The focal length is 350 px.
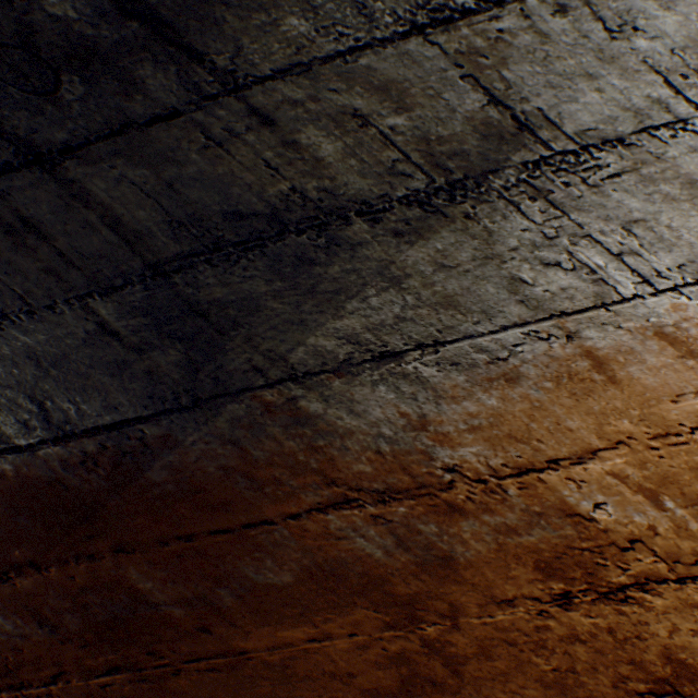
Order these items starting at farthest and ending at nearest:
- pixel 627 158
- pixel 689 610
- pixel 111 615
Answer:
pixel 111 615, pixel 689 610, pixel 627 158

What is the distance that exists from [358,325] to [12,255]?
72 centimetres

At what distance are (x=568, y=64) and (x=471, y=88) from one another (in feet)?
0.55

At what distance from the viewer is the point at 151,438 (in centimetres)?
73

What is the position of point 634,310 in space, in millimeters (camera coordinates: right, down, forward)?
(516, -70, 632)

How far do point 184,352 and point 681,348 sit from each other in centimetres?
94

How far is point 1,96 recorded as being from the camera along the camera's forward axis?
25.7 inches

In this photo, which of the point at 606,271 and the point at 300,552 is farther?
the point at 300,552

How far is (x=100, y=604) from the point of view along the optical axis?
767 millimetres

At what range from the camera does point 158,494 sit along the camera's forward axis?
0.74 meters

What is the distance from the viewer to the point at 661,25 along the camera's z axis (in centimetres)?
59

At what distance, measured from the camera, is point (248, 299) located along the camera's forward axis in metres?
0.69

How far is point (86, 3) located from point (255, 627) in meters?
1.22

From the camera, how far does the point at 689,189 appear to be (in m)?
0.61

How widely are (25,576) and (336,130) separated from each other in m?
1.15

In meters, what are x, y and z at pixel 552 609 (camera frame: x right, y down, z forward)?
(0.40, 0.51, 0.69)

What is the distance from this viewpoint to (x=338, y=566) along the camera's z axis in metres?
0.72

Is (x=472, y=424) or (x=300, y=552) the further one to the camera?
(x=300, y=552)

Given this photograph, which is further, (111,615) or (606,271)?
(111,615)

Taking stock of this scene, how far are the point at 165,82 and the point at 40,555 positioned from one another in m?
1.01

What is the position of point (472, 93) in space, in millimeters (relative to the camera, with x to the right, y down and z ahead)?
(220, -454, 620)

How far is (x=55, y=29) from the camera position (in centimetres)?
62

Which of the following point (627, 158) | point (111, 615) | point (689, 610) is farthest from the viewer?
point (111, 615)
